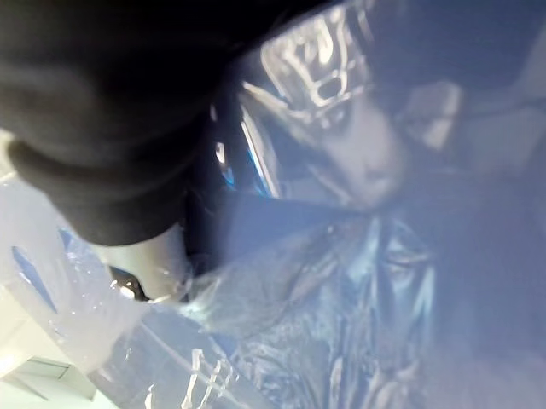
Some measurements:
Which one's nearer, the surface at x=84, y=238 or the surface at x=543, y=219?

The surface at x=543, y=219

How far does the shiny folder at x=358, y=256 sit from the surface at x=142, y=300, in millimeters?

83 millimetres

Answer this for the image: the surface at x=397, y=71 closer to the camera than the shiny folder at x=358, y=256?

Yes

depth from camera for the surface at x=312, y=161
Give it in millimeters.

65 millimetres

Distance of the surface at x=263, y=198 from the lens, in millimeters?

75 millimetres

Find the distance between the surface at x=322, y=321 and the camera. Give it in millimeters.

88 millimetres

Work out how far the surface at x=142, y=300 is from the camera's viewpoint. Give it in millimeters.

102 millimetres

